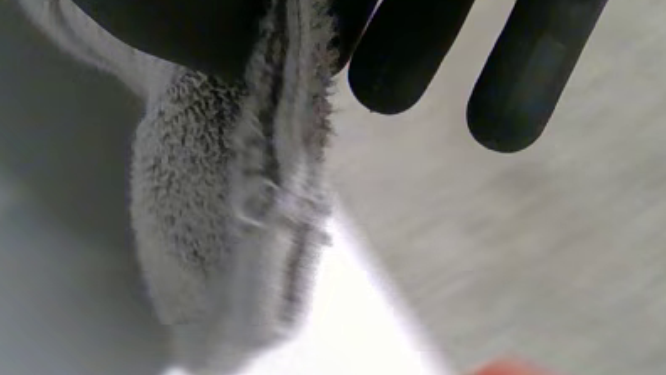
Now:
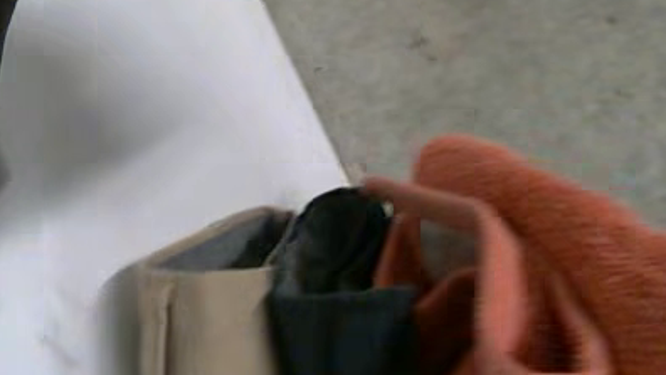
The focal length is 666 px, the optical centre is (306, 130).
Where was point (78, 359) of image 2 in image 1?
out of view
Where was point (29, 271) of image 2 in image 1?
out of view
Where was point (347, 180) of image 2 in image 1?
[434, 358]
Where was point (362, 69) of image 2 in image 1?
[431, 254]
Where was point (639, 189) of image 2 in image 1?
out of view
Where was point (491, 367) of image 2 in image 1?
out of view
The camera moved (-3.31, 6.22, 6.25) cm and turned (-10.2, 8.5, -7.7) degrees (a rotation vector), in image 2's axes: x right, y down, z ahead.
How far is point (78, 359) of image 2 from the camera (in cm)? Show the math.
Match in image 1: out of view, so can't triangulate
Depth by eye ≈ 21.4 cm
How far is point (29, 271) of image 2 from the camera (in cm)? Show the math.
Match in image 1: out of view, so can't triangulate
Depth by eye ≈ 21.0 cm
